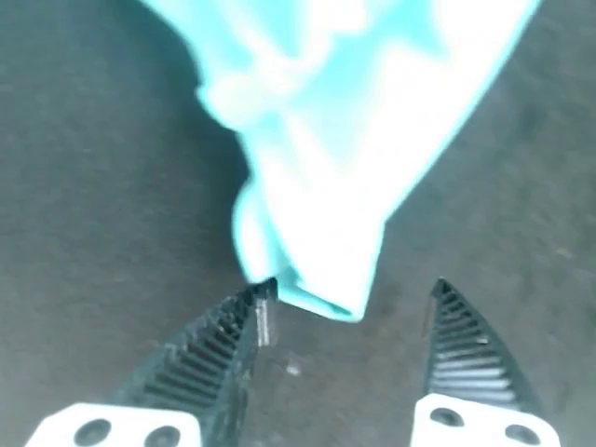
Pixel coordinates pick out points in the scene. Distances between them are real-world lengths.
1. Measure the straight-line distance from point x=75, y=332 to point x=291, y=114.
Approximately 0.11 m.
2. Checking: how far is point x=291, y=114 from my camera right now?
It's about 0.12 m away.
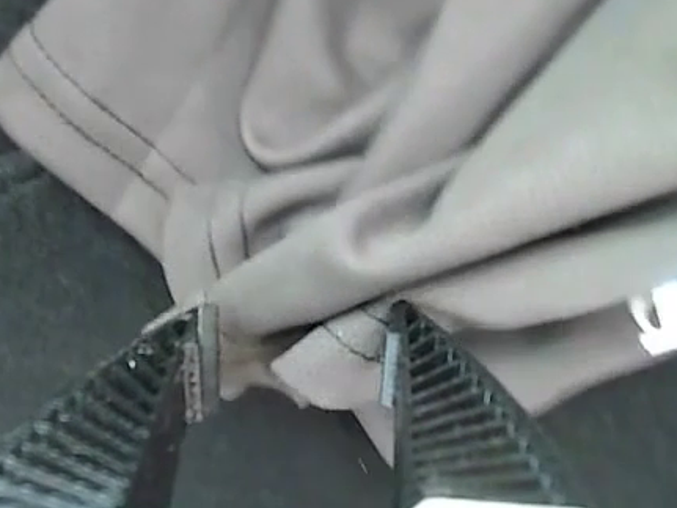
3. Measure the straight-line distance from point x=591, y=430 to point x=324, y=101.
Approximately 0.09 m.
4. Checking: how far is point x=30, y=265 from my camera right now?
It's about 0.17 m away.
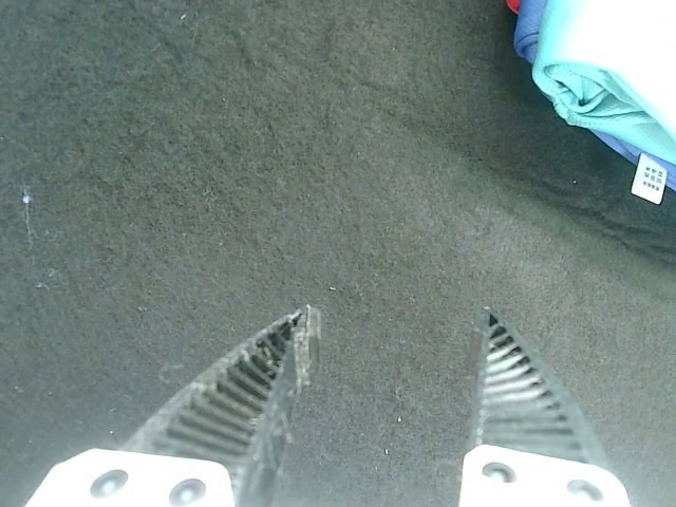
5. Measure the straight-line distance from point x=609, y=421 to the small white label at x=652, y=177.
Approximately 0.11 m.
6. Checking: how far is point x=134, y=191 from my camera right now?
It's about 0.20 m away.
